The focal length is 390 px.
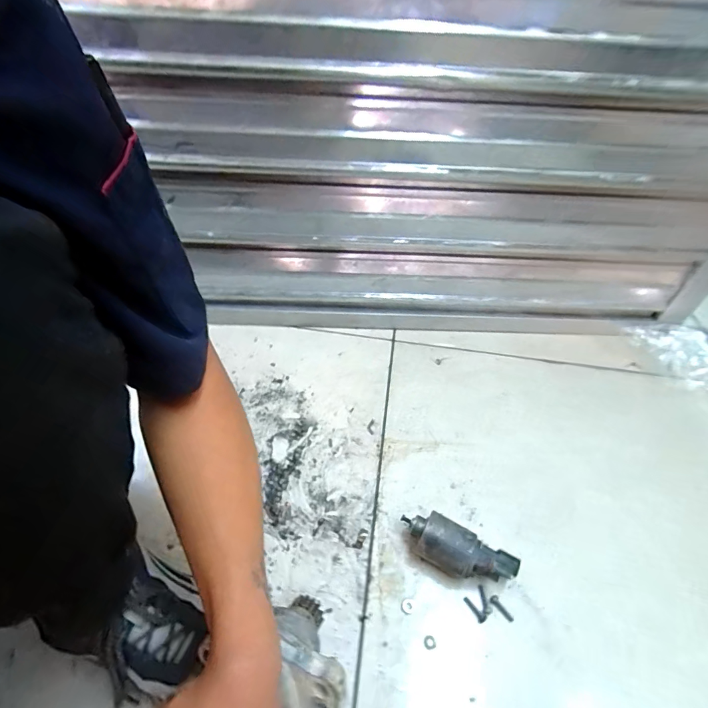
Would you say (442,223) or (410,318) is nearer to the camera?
(442,223)

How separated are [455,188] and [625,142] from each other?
22.6 cm

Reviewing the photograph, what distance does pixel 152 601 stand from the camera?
1.186ft

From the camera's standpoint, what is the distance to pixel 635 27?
0.43 meters

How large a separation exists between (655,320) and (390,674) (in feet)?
2.46

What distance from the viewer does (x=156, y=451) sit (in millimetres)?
303

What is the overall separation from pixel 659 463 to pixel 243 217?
720 millimetres

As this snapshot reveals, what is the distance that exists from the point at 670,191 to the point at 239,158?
2.062ft

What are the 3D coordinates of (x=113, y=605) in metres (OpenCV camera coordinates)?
(-0.213, 0.223, 0.342)

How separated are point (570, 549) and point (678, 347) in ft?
1.46

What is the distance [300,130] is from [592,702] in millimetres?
719

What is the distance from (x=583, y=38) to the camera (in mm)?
448

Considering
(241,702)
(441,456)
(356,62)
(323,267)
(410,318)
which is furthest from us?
(410,318)

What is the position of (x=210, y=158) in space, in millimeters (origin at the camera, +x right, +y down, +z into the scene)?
(-196, -268, 528)

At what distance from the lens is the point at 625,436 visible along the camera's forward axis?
58.9 centimetres

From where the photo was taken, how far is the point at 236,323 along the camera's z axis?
0.73m

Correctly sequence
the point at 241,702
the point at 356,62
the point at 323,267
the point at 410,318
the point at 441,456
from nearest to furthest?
the point at 241,702 < the point at 356,62 < the point at 441,456 < the point at 323,267 < the point at 410,318

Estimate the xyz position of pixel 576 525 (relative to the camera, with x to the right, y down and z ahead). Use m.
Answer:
(0.288, 0.222, 0.499)

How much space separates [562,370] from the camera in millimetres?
695

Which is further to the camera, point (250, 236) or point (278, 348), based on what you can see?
point (278, 348)

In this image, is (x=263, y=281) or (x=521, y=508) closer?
(x=521, y=508)

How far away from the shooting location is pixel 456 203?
59.8 cm

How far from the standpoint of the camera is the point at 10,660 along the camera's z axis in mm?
391
